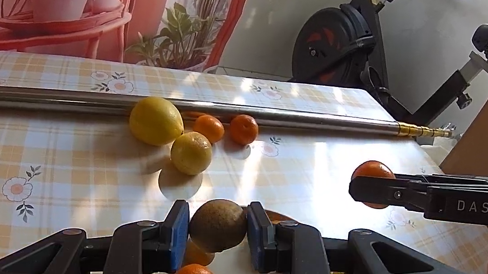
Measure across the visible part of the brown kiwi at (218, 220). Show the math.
Real size ≈ 2.4 cm
Opposite edges: (218, 199), (218, 252)
Size in the image = 252 − 199 = 53 px
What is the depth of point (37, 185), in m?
0.297
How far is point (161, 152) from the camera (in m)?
0.393
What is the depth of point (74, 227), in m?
0.278
